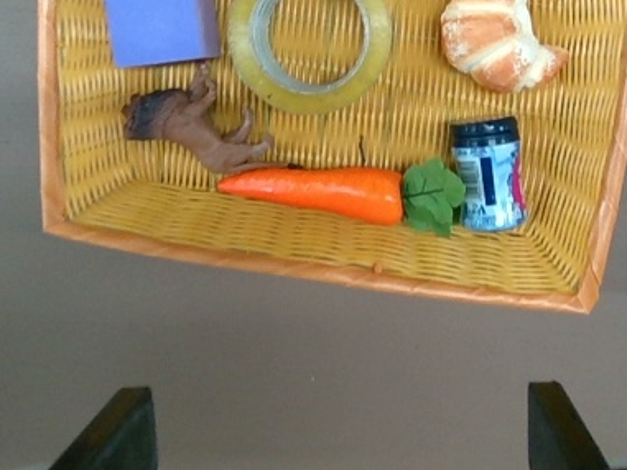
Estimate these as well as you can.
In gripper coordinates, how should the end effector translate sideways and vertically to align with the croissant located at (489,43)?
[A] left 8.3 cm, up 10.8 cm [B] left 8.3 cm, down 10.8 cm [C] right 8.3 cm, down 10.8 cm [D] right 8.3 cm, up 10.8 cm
D
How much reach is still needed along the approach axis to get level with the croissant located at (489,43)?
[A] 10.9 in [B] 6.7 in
A
